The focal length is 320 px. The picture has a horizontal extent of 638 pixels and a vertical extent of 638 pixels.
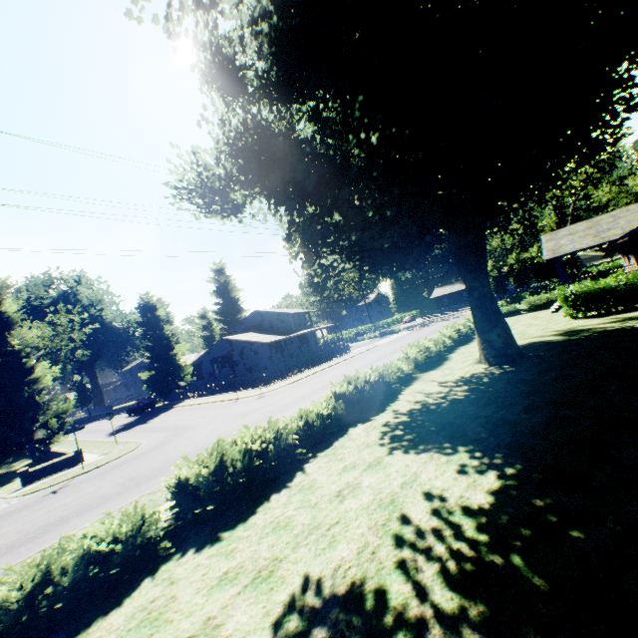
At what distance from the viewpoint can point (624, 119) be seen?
12648 millimetres

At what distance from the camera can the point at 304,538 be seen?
634cm

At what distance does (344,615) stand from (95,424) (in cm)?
5191

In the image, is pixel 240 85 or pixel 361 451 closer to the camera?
pixel 361 451

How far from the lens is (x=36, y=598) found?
5742 millimetres

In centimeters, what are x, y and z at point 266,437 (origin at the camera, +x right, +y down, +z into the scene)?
(-166, 375, 1012)

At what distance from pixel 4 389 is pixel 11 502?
546 inches

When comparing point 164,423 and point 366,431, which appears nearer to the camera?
point 366,431

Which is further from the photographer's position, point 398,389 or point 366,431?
point 398,389

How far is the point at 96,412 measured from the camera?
68875mm

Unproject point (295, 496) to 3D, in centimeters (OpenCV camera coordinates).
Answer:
(-60, 452, 811)

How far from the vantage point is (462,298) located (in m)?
79.4

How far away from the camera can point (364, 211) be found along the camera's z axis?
1153 centimetres

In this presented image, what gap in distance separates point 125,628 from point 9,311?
30.5 meters

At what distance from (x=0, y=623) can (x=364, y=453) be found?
8070 mm

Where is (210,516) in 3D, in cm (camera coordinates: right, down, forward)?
(-276, 504, 813)

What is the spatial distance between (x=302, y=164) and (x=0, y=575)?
1332cm

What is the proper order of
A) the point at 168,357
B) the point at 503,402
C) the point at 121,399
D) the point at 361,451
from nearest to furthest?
the point at 361,451 < the point at 503,402 < the point at 168,357 < the point at 121,399

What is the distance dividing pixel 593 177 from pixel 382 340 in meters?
40.2

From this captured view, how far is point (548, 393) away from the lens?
401 inches

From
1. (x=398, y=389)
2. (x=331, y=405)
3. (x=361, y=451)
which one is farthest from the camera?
(x=398, y=389)

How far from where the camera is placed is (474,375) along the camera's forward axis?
48.4 ft

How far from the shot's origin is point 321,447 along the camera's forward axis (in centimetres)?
1109
